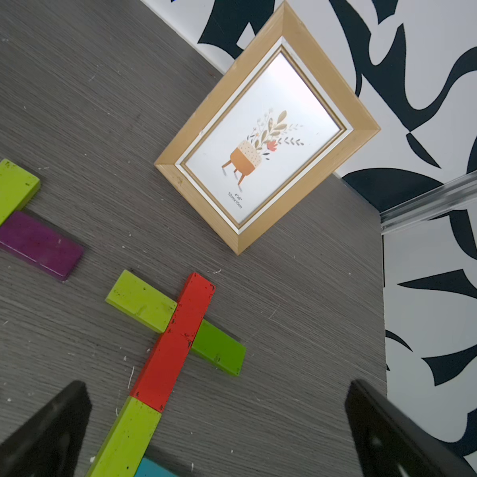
Q: Determine how far the end effector tips are from the lime green building block near 121,451. Measure in inches. Tell me briefly.
A: The lime green building block near 121,451 is 6 inches away.
